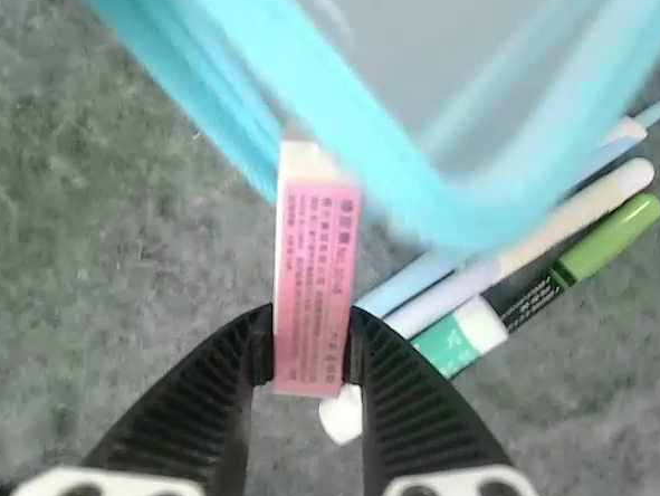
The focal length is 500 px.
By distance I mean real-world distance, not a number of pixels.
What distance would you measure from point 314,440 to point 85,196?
14.0 cm

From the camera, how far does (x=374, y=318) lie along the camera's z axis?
12.6 centimetres

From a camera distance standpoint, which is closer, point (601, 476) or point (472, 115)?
point (472, 115)

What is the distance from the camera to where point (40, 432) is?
0.225 meters

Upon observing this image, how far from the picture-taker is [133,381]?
0.710 ft

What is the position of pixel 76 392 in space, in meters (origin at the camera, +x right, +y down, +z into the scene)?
(-0.108, 0.061, 0.218)

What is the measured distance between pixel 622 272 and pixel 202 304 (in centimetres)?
17.1

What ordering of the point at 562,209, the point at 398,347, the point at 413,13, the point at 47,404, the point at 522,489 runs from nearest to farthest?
the point at 522,489, the point at 398,347, the point at 413,13, the point at 562,209, the point at 47,404

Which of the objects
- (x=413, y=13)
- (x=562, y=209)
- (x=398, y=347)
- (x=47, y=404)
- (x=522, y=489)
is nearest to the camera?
(x=522, y=489)

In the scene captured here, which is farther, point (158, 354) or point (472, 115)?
point (158, 354)

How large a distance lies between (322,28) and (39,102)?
102 millimetres

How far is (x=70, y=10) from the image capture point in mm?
170

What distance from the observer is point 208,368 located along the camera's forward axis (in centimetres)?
10.3

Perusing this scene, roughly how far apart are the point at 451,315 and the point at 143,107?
0.135 meters

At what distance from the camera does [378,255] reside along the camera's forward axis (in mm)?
199

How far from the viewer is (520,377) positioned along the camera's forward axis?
0.217 m

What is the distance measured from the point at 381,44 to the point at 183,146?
7.9 centimetres

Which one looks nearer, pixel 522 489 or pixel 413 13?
pixel 522 489

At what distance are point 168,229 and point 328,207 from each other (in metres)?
0.107

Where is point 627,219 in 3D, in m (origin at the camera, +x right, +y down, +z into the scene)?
(0.114, -0.011, 0.191)

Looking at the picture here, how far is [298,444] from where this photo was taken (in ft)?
0.747

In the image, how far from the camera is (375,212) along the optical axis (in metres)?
0.194

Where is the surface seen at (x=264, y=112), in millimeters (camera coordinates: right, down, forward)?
(-23, -47, 174)
